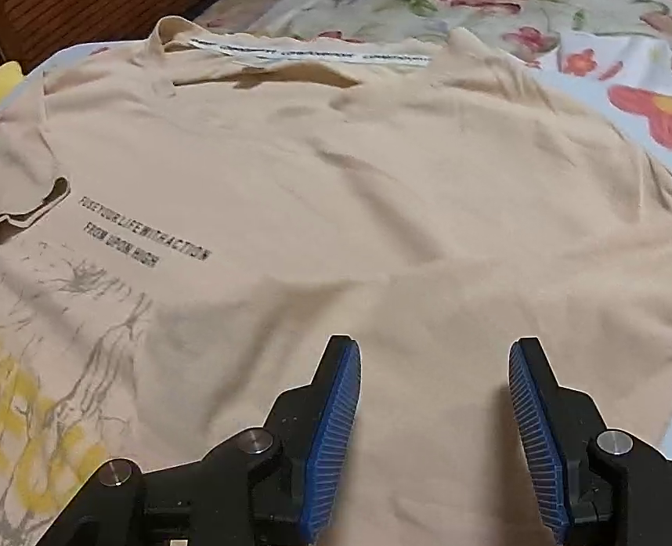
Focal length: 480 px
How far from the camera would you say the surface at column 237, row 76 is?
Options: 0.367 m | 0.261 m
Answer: 0.261 m
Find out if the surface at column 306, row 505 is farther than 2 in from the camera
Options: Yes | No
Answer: Yes
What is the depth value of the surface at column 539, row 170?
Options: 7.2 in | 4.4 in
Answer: 7.2 in
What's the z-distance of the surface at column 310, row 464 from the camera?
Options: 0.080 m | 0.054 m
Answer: 0.080 m
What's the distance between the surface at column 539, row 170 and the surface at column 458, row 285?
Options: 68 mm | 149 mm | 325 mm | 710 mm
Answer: 68 mm
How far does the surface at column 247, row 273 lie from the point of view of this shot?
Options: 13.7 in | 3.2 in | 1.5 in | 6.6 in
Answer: 6.6 in
